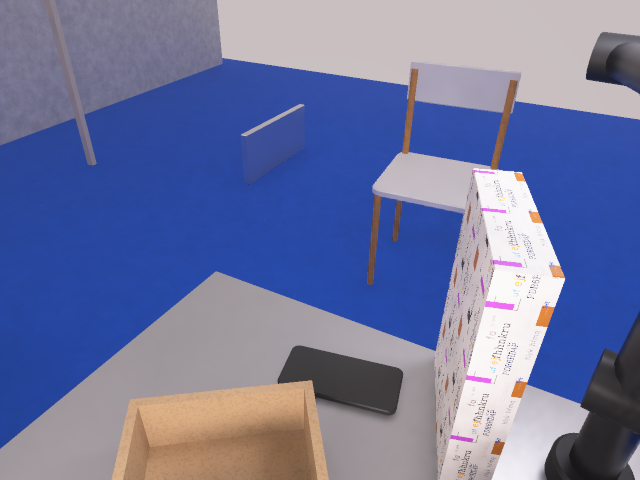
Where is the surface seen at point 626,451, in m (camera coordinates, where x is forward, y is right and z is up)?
(0.459, 0.293, -0.202)

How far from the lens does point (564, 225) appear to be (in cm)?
252.0

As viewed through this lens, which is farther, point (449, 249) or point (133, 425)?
point (449, 249)

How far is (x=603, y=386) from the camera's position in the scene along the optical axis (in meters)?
0.436

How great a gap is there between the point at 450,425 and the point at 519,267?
0.204 m

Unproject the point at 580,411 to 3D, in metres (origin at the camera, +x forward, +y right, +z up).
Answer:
(0.608, 0.330, -0.217)

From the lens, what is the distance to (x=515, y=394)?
0.430 metres

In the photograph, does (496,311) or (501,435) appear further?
(501,435)

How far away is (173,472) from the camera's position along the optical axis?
0.528 meters

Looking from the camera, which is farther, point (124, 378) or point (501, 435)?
point (124, 378)

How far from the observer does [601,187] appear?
2.909 metres

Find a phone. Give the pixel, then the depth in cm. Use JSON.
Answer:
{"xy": [345, 379], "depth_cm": 63.5}

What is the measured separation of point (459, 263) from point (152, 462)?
16.19 inches

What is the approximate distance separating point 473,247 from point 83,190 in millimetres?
2773

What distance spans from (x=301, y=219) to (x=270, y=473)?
2035mm

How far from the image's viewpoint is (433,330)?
1.838 meters

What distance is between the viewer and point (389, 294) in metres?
2.017

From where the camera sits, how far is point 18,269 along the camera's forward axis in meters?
2.123
